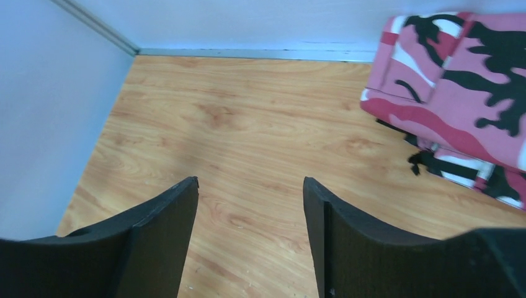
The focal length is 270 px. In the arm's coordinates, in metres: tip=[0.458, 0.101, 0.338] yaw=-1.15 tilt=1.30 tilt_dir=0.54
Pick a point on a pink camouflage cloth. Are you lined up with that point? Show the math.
Pink camouflage cloth: at (444, 93)
Going straight down, the gripper lands at: (342, 233)
Gap right in the picture ≈ 0.160 m
Gap up in the picture ≈ 0.156 m
Picture right, in the arm's axes = (cos(yaw), sin(yaw)) = (cos(-1.15), sin(-1.15)) = (0.408, -0.913)
Picture up, in the arm's axes = (-sin(yaw), cos(yaw)) = (0.913, 0.408)
Move = gap right · picture right + gap up · picture up = 0.160 · (0.408, -0.913) + 0.156 · (0.913, 0.408) = (0.208, -0.082) m
Target = tip + move = (0.458, 0.101) + (0.208, -0.082) = (0.666, 0.019) m
Length of the move = √(0.208² + (-0.082)²) = 0.224 m
Lined up (within 0.02 m)? 0.224 ≥ 0.02, so no
